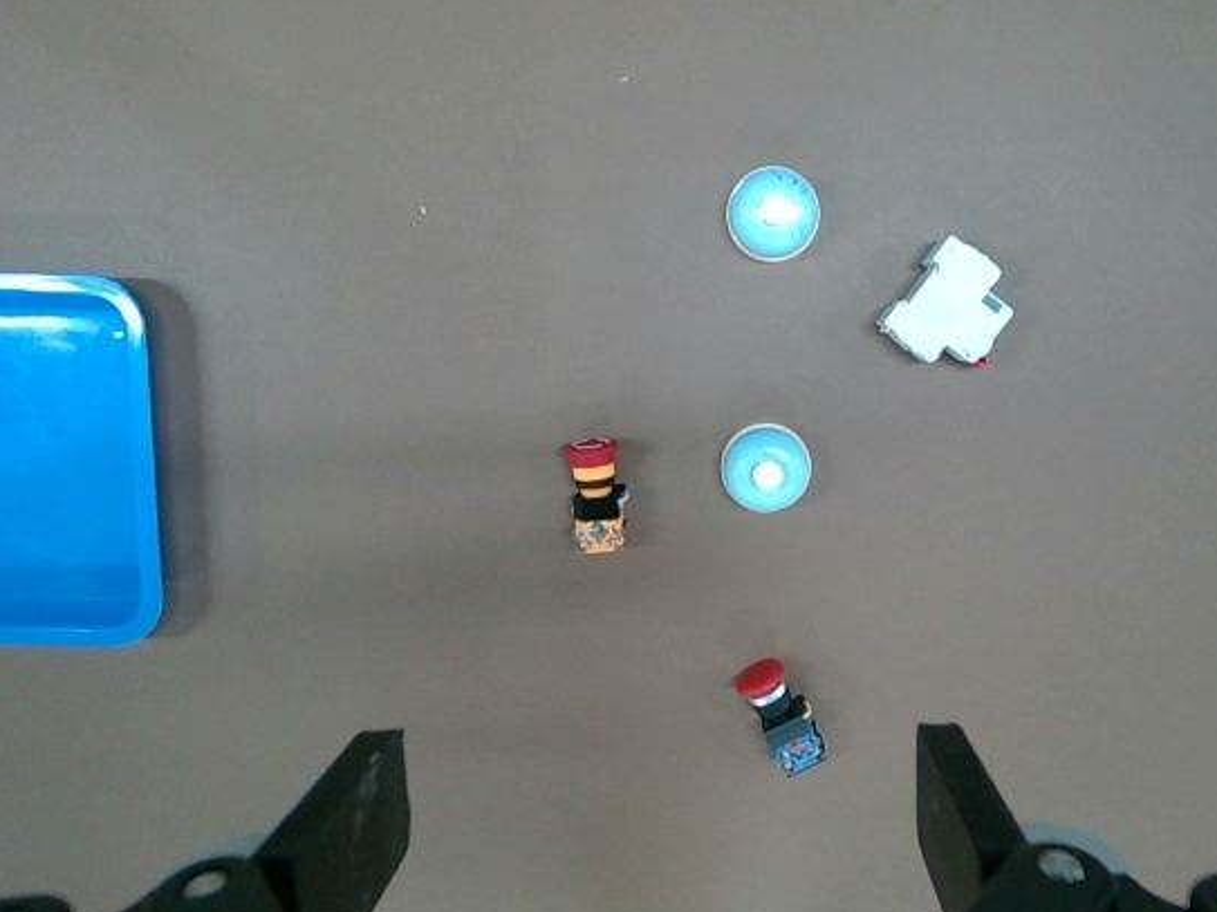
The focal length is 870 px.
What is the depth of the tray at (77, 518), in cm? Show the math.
Real size ≈ 26.3 cm
Edge pixels: (79, 276), (79, 644)
Size in pixels = 644 − 276 = 368 px
Depth = focal length × real size / size in pixels = 870 × 26.3 / 368 = 62.2 cm
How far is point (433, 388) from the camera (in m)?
0.623
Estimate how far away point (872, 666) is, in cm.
64.5
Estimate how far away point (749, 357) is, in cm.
61.8
